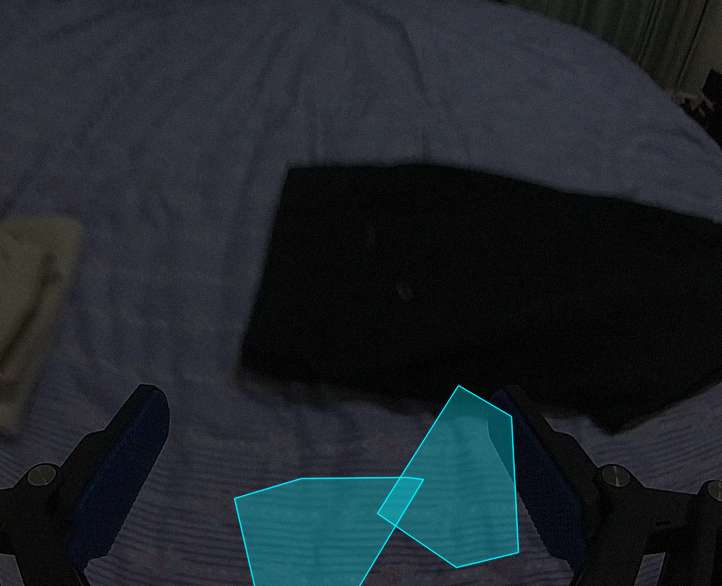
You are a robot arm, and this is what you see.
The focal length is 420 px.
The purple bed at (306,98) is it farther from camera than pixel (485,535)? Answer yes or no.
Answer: Yes
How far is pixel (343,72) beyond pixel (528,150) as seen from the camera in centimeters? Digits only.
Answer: 9
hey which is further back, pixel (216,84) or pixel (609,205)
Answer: pixel (216,84)
